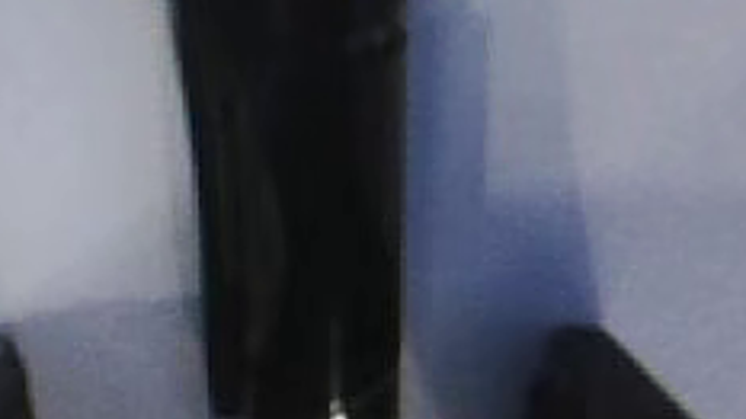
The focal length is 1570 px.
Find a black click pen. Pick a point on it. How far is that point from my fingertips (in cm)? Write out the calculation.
Where the fingertips would meet: at (270, 381), depth ≈ 12.1 cm
Black click pen: at (296, 305), depth ≈ 10.5 cm
Ahead = object depth - fingertip depth = 10.5 - 12.1 = -1.6 cm
Right of the fingertips ≈ 0.2 cm
Down from the fingertips ≈ -0.8 cm
Total distance = √(ahead² + right² + down²) = √((-1.6)² + 0.2² + (-0.8)²) = 1.8 cm
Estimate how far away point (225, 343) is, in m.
0.109
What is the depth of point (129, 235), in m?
0.115
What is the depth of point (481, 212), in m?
0.113
